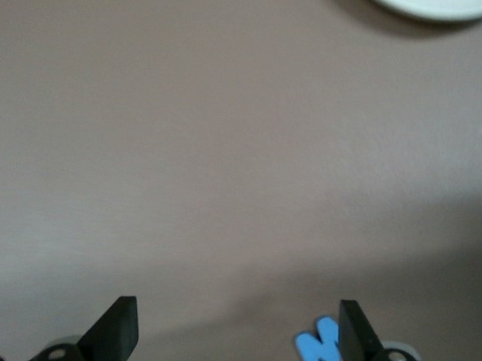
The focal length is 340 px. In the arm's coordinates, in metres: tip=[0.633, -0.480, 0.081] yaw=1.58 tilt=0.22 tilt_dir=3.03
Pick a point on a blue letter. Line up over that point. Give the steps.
Blue letter: at (315, 351)
Going straight down, the gripper lands at: (243, 287)
Gap right in the image ≈ 0.050 m
Gap up in the image ≈ -0.045 m
Image right, in the arm's axes = (cos(yaw), sin(yaw)) = (cos(1.58), sin(1.58)) = (-0.009, 1.000)
Image up, in the arm's axes = (-sin(yaw), cos(yaw)) = (-1.000, -0.009)
Move = gap right × image right + gap up × image up = 0.050 × (-0.009, 1.000) + (-0.045) × (-1.000, -0.009) = (0.045, 0.050) m
Goal = tip + move = (0.633, -0.480) + (0.045, 0.050) = (0.678, -0.430) m
Distance to move = √(0.045² + 0.050²) = 0.067 m
Lined up before moving (within 0.02 m)? 0.067 ≥ 0.02, so no
